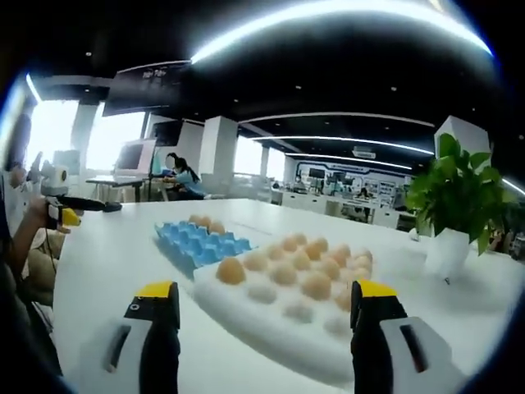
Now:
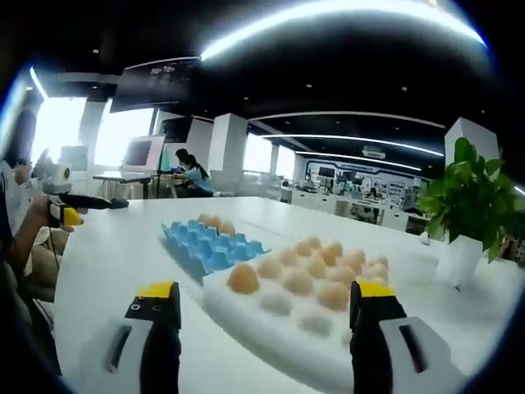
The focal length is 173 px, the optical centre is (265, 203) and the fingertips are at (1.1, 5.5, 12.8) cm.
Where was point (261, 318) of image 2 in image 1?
[249, 307]
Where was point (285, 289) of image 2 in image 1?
[271, 280]
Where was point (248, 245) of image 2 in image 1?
[237, 243]
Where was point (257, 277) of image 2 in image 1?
[244, 269]
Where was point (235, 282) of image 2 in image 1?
[223, 274]
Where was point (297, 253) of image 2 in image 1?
[283, 248]
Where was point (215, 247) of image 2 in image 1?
[205, 245]
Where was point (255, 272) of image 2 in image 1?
[241, 265]
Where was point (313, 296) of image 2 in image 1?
[297, 286]
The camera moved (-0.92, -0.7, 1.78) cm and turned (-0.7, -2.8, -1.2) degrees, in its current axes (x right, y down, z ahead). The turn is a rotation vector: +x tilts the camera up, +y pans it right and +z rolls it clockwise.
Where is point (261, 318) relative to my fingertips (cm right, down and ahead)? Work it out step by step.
Same point in image 1: (249, 307)
Lens distortion: too large to triangulate
Estimated depth ~ 14.6 cm
Right of the camera ~ -0.4 cm
Down from the camera ~ 11.5 cm
From the fingertips = (right, down, depth) - fingertips = (-0.4, 11.5, 14.6) - (1.1, 5.5, 12.8) = (-1.5, 6.0, 1.8) cm
Is that point where the fingertips would close? no
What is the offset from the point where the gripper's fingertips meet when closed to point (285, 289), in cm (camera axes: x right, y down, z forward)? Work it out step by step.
Same point in image 1: (271, 280)
Lens distortion: too large to triangulate
Estimated depth ~ 20.0 cm
Right of the camera ~ 2.5 cm
Down from the camera ~ 11.0 cm
From the fingertips = (right, down, depth) - fingertips = (2.5, 11.0, 20.0) - (1.1, 5.5, 12.8) = (1.4, 5.5, 7.2) cm
Is that point where the fingertips would close? no
